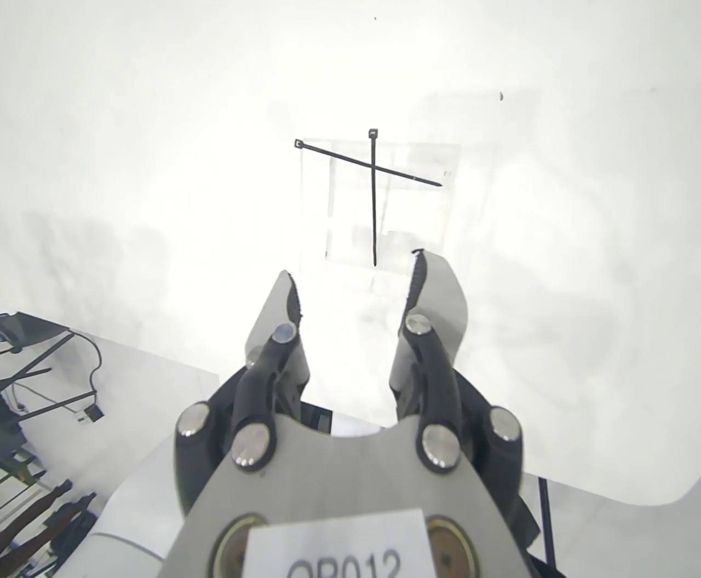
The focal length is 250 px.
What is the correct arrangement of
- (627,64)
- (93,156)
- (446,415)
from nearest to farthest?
(446,415) < (627,64) < (93,156)

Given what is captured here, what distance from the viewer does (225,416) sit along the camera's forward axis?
0.073 metres

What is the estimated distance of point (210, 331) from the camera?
29.1cm

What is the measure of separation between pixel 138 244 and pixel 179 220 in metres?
0.077

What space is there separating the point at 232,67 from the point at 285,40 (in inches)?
1.92

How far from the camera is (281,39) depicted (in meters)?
0.174

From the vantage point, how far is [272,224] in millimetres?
226

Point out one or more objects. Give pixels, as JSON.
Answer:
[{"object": "clear sheet", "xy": [423, 218]}]

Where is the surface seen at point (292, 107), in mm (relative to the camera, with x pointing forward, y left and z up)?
(188, 58, 126)

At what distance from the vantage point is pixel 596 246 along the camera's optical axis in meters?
0.161

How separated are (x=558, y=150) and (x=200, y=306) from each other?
360 millimetres

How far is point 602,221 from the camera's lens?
156 mm

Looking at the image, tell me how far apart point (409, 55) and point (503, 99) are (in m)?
0.067

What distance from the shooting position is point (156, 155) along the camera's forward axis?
23.5 centimetres

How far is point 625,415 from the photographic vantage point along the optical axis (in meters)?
0.186

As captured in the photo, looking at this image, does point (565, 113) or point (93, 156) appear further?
point (93, 156)

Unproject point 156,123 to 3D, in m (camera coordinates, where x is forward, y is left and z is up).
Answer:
(0.223, 0.192, 0.135)
